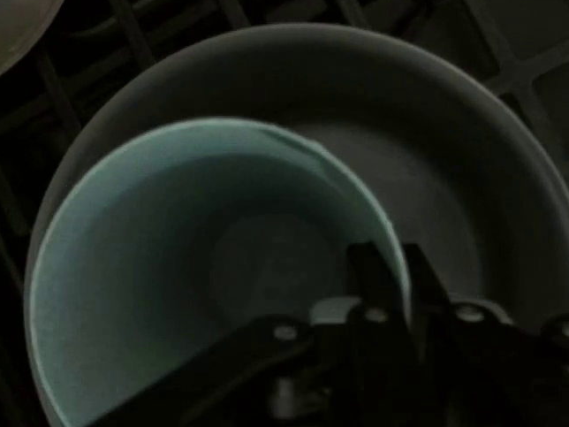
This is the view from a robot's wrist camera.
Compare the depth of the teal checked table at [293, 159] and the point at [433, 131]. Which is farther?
I can't see the teal checked table here.
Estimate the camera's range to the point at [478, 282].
28.2 centimetres
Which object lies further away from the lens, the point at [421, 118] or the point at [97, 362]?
the point at [421, 118]
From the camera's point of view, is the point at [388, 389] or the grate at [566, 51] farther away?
the grate at [566, 51]
